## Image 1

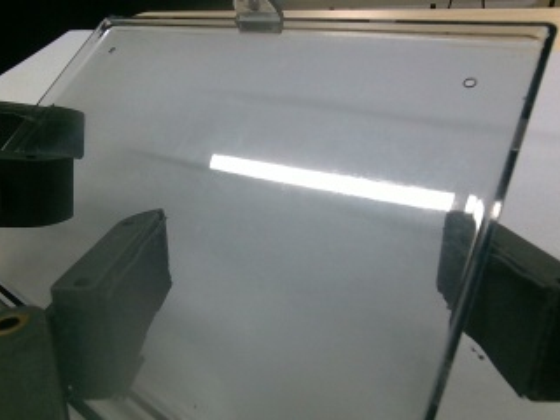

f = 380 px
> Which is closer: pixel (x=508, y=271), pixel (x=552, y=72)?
pixel (x=508, y=271)
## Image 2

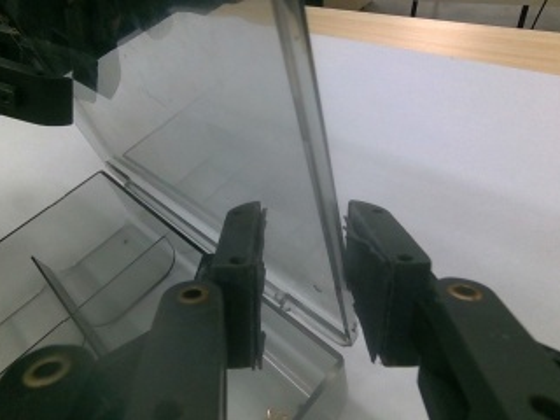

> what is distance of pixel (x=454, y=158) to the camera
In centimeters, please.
23.3
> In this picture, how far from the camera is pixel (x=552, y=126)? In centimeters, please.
23.3
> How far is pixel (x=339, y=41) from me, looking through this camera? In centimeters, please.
36.4
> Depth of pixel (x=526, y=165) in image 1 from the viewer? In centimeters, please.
16.4
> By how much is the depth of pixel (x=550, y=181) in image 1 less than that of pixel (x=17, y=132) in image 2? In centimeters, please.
23.9
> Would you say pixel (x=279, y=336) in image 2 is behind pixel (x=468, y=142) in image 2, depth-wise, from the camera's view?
no
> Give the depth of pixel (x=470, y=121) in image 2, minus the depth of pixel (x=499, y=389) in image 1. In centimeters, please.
14.0
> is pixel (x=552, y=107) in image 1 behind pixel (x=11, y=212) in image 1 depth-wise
yes
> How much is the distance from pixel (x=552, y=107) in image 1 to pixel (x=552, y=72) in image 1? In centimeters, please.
3.0
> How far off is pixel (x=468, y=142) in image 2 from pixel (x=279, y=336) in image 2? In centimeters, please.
16.7
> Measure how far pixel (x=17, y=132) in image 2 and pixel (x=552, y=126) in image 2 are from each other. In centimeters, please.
47.4
